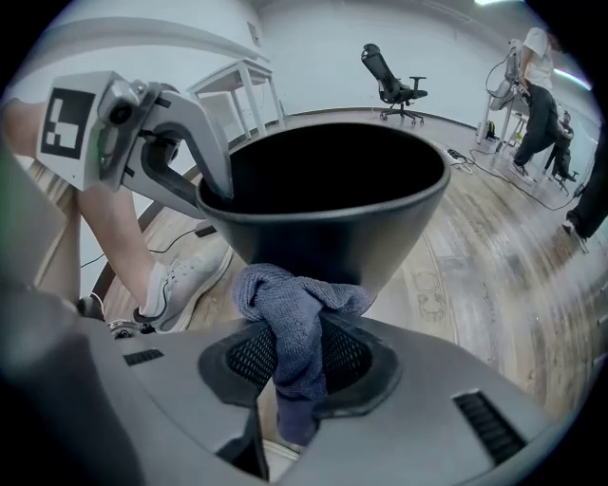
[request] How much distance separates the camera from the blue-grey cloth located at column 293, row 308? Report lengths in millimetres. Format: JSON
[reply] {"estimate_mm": 78}
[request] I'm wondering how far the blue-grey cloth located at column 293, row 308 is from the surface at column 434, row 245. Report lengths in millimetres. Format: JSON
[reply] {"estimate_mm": 401}
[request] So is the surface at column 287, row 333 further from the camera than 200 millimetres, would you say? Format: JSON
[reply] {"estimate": false}
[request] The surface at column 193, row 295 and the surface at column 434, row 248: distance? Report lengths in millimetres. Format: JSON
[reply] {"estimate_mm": 603}
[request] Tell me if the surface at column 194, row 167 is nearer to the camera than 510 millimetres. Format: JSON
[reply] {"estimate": false}
